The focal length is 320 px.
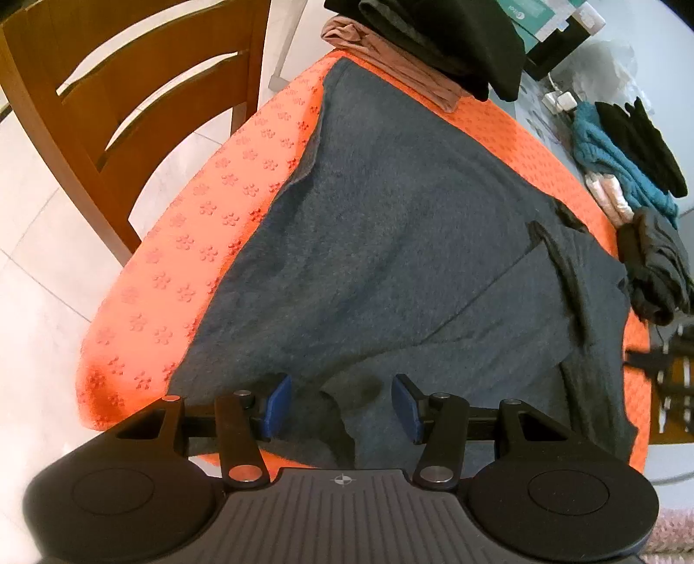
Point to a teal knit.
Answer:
(616, 161)

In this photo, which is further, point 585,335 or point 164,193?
point 164,193

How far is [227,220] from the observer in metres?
0.20

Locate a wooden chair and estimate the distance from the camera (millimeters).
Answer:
(109, 109), 240 millimeters

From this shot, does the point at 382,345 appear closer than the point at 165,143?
Yes

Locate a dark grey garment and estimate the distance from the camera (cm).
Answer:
(391, 243), 23.0 cm

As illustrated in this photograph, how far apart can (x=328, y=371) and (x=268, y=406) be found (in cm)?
8.7

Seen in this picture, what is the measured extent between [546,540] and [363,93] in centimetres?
35.7

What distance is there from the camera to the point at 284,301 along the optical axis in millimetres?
188

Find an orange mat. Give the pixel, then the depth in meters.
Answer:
(217,208), 0.197 meters

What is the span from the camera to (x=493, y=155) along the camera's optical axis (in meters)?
0.35

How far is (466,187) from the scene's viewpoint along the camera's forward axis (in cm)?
30.3

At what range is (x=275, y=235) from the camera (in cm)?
19.4

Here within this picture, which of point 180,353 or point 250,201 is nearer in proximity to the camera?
point 180,353

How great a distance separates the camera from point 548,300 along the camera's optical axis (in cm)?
30.0

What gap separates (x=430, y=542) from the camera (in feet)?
0.14

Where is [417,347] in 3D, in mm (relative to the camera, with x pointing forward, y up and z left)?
(207, -29, -48)

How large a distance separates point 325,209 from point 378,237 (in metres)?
0.04

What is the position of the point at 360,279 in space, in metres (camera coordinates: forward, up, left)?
(0.207, 0.015, -0.011)

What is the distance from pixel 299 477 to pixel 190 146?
50.95 inches

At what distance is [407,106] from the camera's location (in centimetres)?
30.8
